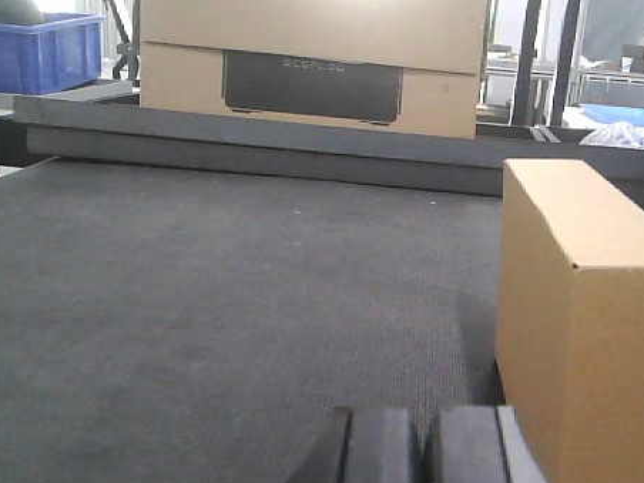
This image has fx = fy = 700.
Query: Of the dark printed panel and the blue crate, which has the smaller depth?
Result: The dark printed panel
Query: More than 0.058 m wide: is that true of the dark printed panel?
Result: Yep
